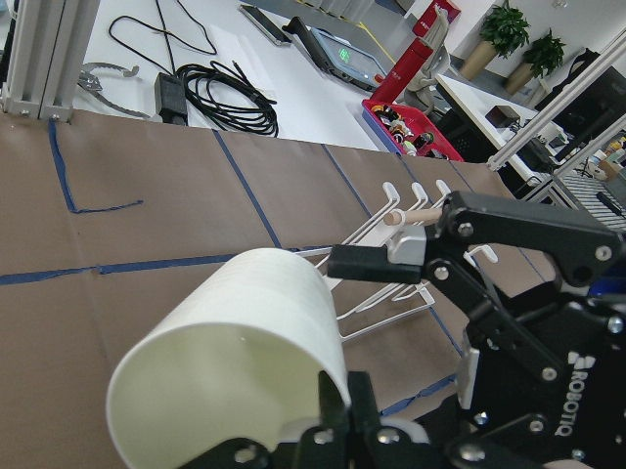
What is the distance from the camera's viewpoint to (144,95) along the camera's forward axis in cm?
78.6

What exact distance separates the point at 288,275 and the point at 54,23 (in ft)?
1.363

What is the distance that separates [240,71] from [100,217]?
64.5 cm

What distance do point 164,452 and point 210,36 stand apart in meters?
1.065

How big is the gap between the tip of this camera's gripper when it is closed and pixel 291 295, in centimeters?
4.3

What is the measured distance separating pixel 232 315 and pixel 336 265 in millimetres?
141

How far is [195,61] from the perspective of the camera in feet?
3.129

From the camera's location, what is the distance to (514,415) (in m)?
0.202

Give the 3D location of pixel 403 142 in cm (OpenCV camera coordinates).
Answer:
(24.0, -25.8, 123.9)

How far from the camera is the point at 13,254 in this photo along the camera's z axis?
1.343ft

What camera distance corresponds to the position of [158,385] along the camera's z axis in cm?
18.0

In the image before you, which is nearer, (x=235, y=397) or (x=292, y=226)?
(x=235, y=397)

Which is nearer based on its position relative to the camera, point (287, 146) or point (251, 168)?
point (251, 168)

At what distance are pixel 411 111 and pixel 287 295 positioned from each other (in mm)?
1355

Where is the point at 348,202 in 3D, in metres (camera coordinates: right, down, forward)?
(0.058, -0.059, 0.789)

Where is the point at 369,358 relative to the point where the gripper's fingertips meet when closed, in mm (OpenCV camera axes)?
(56, 98, 417)

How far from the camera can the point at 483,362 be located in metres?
0.198

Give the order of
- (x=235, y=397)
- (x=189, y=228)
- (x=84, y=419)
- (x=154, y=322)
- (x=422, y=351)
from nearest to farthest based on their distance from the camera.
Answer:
(x=235, y=397) → (x=84, y=419) → (x=154, y=322) → (x=189, y=228) → (x=422, y=351)

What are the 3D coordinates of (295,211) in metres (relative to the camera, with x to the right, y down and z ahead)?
(-0.030, -0.038, 0.689)

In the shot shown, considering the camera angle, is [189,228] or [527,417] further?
[189,228]

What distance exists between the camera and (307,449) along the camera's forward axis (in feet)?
0.355

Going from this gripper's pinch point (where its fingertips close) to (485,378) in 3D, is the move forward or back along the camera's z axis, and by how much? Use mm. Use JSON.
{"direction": "forward", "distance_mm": 40}

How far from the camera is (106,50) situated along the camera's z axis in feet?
2.648

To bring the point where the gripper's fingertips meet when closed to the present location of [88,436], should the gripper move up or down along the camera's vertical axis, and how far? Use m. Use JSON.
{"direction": "down", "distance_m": 0.098}

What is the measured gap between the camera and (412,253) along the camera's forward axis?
0.238m

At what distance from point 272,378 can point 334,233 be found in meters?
0.525

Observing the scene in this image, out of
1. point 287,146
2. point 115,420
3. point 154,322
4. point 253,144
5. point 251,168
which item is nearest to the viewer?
point 115,420
